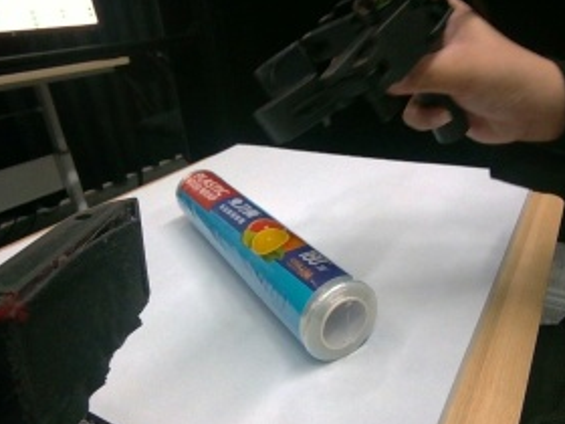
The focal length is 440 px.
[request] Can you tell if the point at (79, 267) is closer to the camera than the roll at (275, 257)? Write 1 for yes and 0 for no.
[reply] 1
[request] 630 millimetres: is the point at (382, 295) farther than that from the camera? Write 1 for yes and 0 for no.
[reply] 0
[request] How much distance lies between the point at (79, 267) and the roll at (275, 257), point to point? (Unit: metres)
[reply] 0.264 metres.
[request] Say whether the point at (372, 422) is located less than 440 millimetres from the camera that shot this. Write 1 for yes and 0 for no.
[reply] 1
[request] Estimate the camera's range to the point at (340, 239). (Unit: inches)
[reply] 18.3 inches.
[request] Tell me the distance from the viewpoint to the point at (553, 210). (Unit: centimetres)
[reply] 47.4 centimetres.
